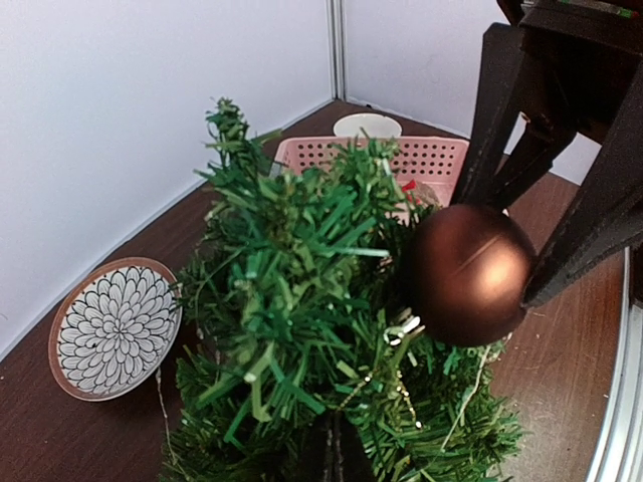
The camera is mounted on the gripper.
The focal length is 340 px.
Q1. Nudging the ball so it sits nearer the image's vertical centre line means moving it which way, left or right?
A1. left

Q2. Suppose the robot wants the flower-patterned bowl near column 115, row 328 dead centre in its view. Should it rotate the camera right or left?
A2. left

